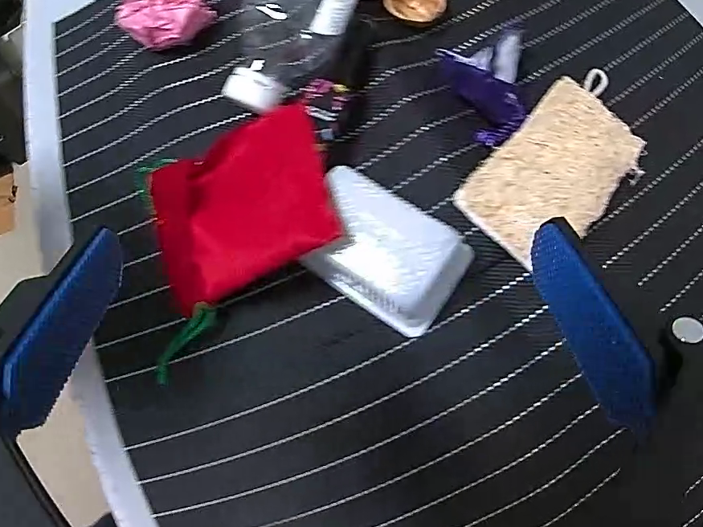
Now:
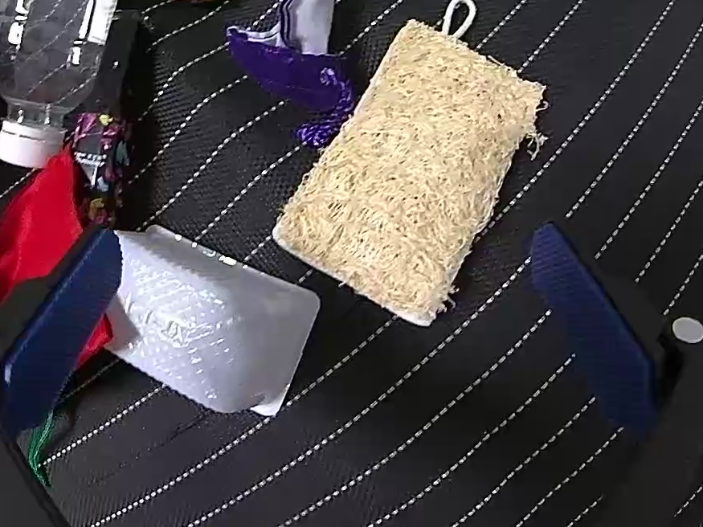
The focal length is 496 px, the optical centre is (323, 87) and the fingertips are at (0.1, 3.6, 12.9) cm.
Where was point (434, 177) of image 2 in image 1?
[573, 177]
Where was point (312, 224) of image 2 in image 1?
[486, 193]
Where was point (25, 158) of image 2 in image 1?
[256, 100]
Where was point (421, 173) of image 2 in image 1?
[565, 173]
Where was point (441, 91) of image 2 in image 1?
[583, 125]
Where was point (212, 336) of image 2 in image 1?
[413, 249]
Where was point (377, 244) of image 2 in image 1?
[528, 214]
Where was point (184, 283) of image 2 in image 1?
[401, 208]
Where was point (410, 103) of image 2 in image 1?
[562, 128]
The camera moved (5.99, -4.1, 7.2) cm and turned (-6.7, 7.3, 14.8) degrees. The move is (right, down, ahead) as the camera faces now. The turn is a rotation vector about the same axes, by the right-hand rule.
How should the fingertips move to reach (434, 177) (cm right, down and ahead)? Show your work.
In image 1: (573, 177)
Lens distortion: noticeable, but triangulation still works here
Corrected for the turn = (573, 177) rotated by (6.7, -7.3, -14.8) degrees = (504, 61)
Parallax in y = 61 - 177 = -116 px
Pixels from centre = 61 - 87 = -26 px
Depth = (focal length * move down - pixels from centre * move ahead) / parallax = (496 * (-4.1) - (-26) * 7.2) / (-116) = (-2033.6 - (-187.2)) / (-116) = -1846.4 / (-116) = 15.9 cm
Right of the camera ~ 3.7 cm
Down from the camera ~ 3.0 cm
From the fingertips = (right, down, depth) - fingertips = (3.7, 3.0, 15.9) - (0.1, 3.6, 12.9) = (3.6, -0.6, 3.0) cm
Between the fingers? no
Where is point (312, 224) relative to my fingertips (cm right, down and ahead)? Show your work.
In image 1: (486, 193)
Lens distortion: small
Corrected for the turn = (486, 193) rotated by (6.7, -7.3, -14.8) degrees = (431, 97)
Parallax in y = 97 - 224 = -127 px
Pixels from centre = 97 - 87 = 10 px
Depth = (focal length * move down - pixels from centre * move ahead) / parallax = (496 * (-4.1) - 10 * 7.2) / (-127) = (-2033.6 - 72) / (-127) = -2105.6 / (-127) = 16.6 cm
Right of the camera = (x - centre x) * depth / focal length = (312 - 323) * 16.6 / 496 = -0.4 cm
Down from the camera = (y - centre y) * depth / focal length = (224 - 87) * 16.6 / 496 = 4.6 cm
From the fingertips = (right, down, depth) - fingertips = (-0.4, 4.6, 16.6) - (0.1, 3.6, 12.9) = (-0.5, 1.0, 3.7) cm
Between the fingers? no
